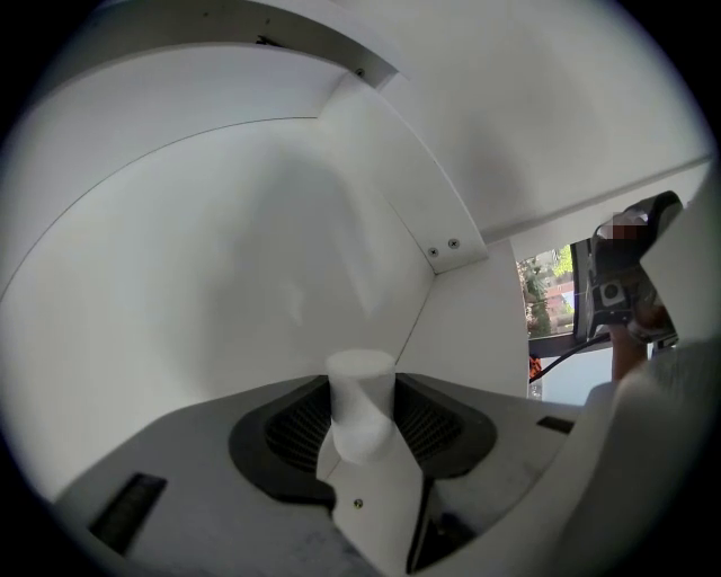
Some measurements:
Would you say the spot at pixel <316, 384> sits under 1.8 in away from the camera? No
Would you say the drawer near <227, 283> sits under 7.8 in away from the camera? Yes
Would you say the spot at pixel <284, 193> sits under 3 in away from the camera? No
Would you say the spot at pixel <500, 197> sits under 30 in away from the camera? Yes
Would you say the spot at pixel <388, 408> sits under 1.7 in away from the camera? No
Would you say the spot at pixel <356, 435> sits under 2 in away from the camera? No
